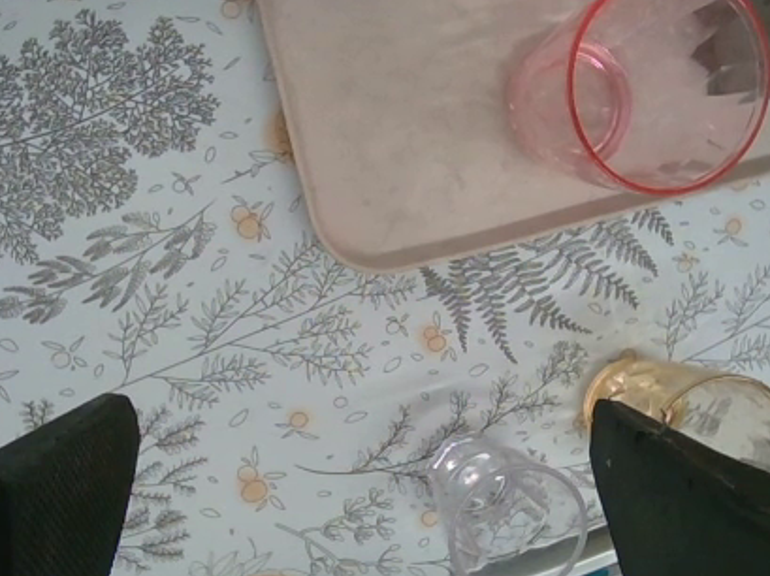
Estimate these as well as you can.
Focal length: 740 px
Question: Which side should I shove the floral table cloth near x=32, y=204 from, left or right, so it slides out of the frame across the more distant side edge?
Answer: left

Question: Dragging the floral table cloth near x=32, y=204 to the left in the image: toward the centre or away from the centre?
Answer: away from the centre

